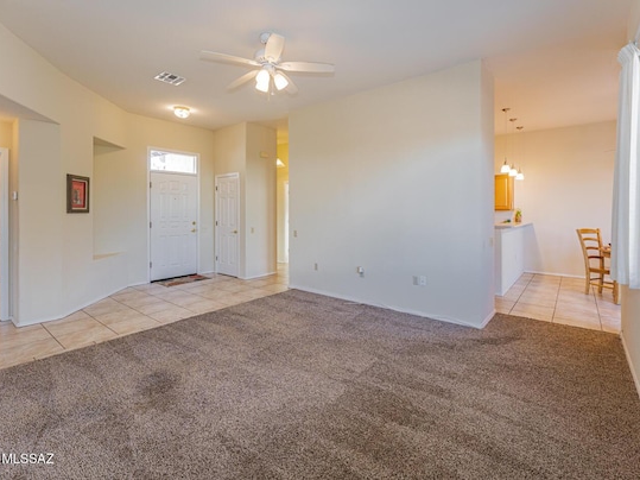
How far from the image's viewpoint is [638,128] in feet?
6.59

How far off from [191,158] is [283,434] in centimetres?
618

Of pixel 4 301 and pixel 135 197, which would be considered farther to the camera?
pixel 135 197

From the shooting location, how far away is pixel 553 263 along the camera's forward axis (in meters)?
6.49

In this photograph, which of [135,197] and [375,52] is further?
[135,197]

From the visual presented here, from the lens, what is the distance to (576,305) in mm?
4409

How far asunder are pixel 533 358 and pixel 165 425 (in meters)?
3.05

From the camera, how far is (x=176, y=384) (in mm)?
2584

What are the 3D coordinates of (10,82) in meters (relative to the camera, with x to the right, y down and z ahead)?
(-3.03, -1.54, 3.31)

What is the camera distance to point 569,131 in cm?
619

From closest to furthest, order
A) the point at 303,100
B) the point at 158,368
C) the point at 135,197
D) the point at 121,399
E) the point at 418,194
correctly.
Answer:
1. the point at 121,399
2. the point at 158,368
3. the point at 418,194
4. the point at 303,100
5. the point at 135,197

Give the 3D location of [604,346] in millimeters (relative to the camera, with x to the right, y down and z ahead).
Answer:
(2851, 1062, 3055)

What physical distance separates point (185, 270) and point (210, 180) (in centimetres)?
200

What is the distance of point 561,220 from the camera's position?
6.38 metres

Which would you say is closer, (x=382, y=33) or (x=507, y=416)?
(x=507, y=416)

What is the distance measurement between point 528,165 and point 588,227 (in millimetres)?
1694

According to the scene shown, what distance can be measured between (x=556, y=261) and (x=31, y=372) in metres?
8.25

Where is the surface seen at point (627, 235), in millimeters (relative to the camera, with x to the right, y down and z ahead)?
(2089, -28, 2066)

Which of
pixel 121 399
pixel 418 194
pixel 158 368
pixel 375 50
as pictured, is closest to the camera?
pixel 121 399

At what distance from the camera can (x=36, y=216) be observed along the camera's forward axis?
4.03 metres

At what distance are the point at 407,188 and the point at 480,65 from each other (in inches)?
62.6

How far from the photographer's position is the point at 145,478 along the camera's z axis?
1.67 meters

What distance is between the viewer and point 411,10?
273 centimetres
